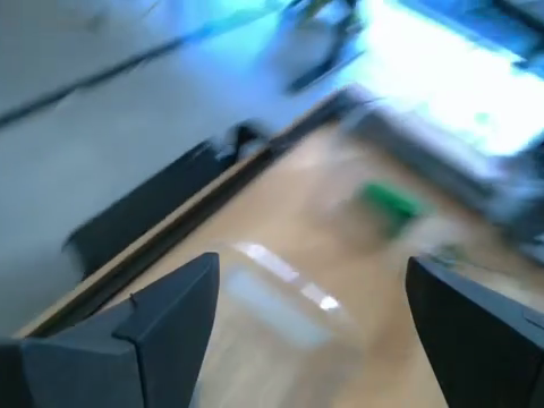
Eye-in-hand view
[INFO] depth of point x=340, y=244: 47.5 centimeters
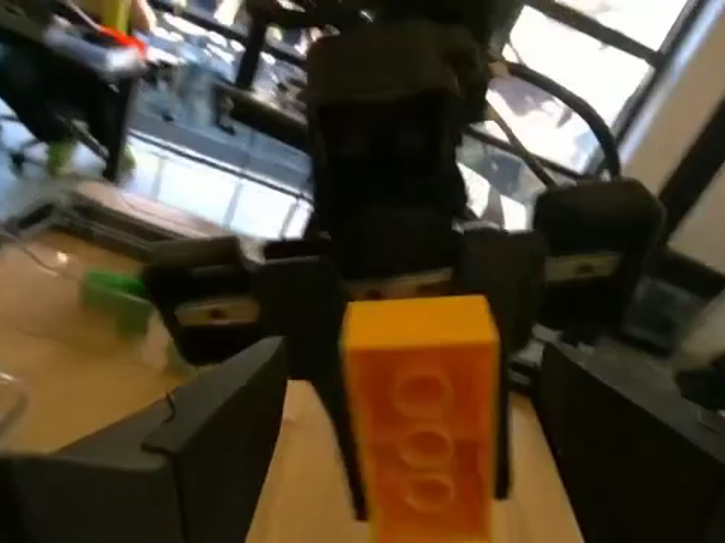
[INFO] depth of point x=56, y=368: 45.3 centimeters
